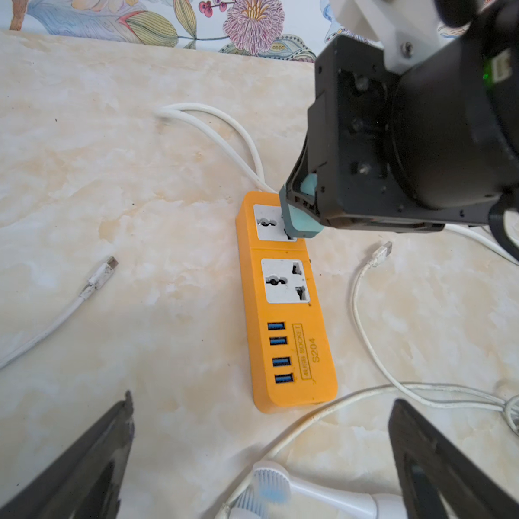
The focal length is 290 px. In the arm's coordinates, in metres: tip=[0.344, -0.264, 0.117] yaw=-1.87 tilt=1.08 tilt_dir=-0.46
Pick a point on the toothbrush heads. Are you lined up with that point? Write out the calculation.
Toothbrush heads: at (270, 488)
Where the gripper would land if it went straight down: (215, 437)
Error right in the image ≈ 0.034 m
Error up in the image ≈ -0.024 m
Image right, in the arm's axes = (cos(yaw), sin(yaw)) = (cos(-1.87), sin(-1.87)) = (-0.295, -0.956)
Image up, in the arm's axes = (-sin(yaw), cos(yaw)) = (0.956, -0.295)
Move = error right × image right + error up × image up = 0.034 × (-0.295, -0.956) + (-0.024) × (0.956, -0.295) = (-0.033, -0.025) m
New position = tip + move = (0.344, -0.264) + (-0.033, -0.025) = (0.311, -0.289) m
Length of the move = √((-0.033)² + (-0.025)²) = 0.041 m
Lined up (within 0.02 m)? 0.041 ≥ 0.02, so no
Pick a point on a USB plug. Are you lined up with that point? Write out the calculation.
USB plug: at (379, 252)
Where the gripper would land if it went straight down: (215, 437)
Error right in the image ≈ 0.150 m
Error up in the image ≈ 0.150 m
Image right, in the arm's axes = (cos(yaw), sin(yaw)) = (cos(-1.87), sin(-1.87)) = (-0.295, -0.956)
Image up, in the arm's axes = (-sin(yaw), cos(yaw)) = (0.956, -0.295)
Move = error right × image right + error up × image up = 0.150 × (-0.295, -0.956) + 0.150 × (0.956, -0.295) = (0.099, -0.188) m
New position = tip + move = (0.344, -0.264) + (0.099, -0.188) = (0.443, -0.452) m
Length of the move = √(0.099² + (-0.188)²) = 0.212 m
Lined up (within 0.02 m)? 0.212 ≥ 0.02, so no
